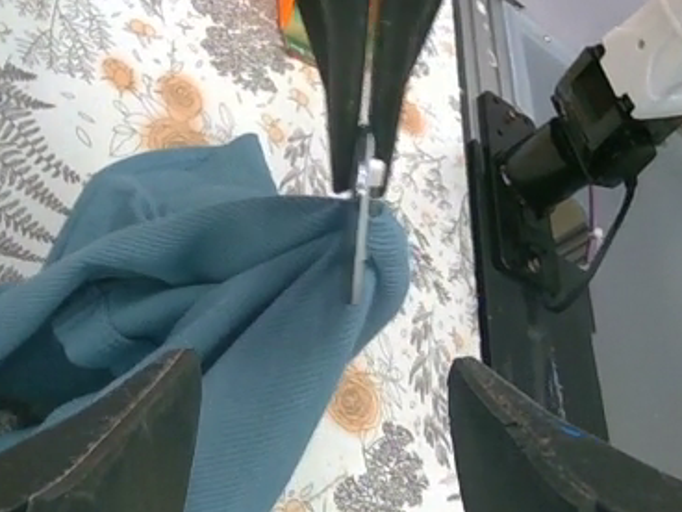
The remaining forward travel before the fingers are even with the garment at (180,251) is 66 millimetres.
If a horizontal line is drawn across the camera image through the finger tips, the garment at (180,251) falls above it.
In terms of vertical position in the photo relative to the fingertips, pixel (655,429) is further down.
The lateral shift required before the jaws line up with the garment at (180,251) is 44 millimetres left.
